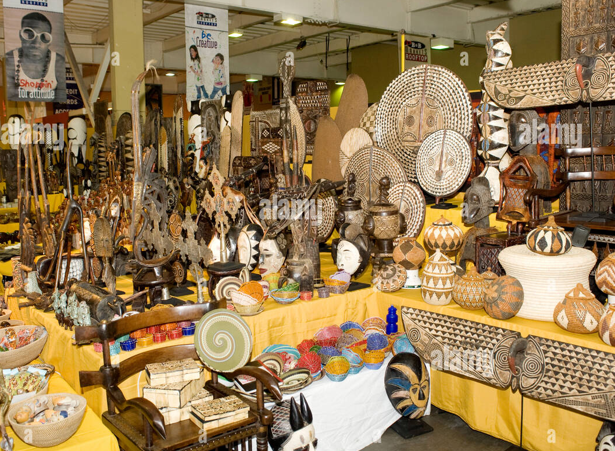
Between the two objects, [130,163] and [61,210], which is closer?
[61,210]

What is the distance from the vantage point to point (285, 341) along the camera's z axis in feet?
11.1

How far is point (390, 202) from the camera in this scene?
3937mm

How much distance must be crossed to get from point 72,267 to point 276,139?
247 cm

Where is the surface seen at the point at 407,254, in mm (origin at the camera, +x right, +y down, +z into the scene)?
(638, 187, 3662)

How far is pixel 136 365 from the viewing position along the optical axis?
97.1 inches

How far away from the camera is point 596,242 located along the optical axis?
133 inches

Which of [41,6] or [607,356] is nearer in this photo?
[607,356]

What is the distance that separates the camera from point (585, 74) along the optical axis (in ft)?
10.9

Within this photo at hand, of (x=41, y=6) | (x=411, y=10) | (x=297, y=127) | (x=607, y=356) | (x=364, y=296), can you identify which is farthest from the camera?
(x=411, y=10)

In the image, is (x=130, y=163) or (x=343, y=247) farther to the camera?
(x=130, y=163)

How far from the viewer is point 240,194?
147 inches

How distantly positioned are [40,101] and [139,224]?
3.53 meters

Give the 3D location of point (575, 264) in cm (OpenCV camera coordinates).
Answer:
(133, 20, 286)

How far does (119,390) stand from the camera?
2346 mm

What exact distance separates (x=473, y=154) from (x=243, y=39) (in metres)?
9.61

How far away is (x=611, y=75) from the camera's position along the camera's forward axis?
126 inches

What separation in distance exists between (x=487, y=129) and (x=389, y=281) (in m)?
1.34

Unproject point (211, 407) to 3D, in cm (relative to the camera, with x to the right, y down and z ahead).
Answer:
(-39, 74, 227)

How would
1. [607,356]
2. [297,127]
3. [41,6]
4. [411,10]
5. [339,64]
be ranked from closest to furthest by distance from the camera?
[607,356], [297,127], [41,6], [411,10], [339,64]

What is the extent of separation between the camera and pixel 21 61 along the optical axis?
18.9 feet

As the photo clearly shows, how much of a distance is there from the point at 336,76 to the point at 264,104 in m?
2.63

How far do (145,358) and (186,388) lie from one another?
281 millimetres
